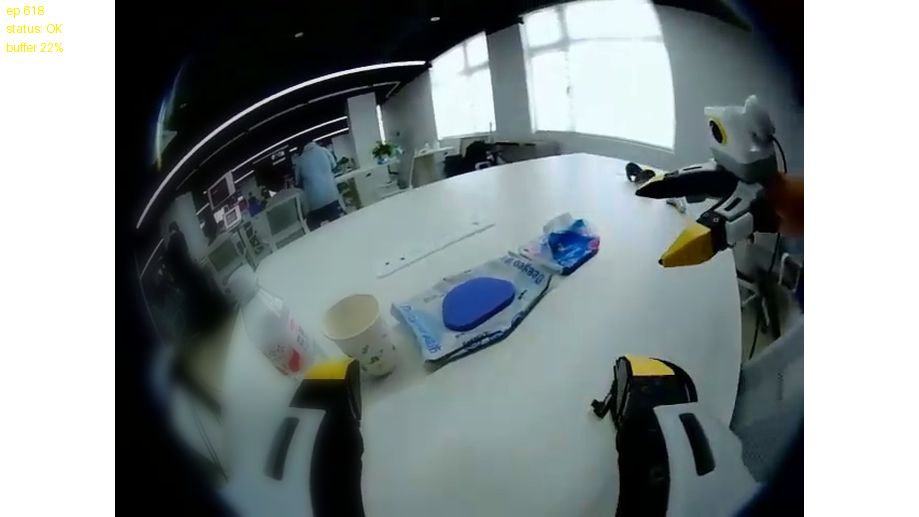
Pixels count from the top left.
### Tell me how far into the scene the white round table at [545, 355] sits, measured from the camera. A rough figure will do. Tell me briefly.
The white round table at [545, 355] sits about 235 millimetres away.

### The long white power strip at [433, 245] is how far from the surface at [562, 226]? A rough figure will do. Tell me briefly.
268 millimetres or so.

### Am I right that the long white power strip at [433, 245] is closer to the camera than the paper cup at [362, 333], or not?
no

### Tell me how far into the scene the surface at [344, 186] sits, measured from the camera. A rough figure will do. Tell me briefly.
Close to 2880 millimetres.

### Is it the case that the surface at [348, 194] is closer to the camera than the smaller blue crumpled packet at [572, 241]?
no

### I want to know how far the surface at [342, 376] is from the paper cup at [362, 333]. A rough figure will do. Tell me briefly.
That's roughly 119 millimetres.

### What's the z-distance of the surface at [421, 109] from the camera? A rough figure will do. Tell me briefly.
Estimated at 3941 millimetres.

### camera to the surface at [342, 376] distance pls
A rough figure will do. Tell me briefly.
Approximately 78 millimetres.

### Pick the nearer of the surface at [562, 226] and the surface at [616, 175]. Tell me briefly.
The closer one is the surface at [562, 226].

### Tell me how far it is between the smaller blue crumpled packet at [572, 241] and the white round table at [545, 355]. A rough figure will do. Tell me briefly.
Straight line: 241 millimetres.

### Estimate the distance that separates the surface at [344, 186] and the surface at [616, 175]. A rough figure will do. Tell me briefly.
They're about 3464 millimetres apart.

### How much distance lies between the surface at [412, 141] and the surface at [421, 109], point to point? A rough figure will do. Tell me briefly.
It comes to 915 millimetres.

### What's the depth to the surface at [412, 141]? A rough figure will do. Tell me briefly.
4685 millimetres or so.

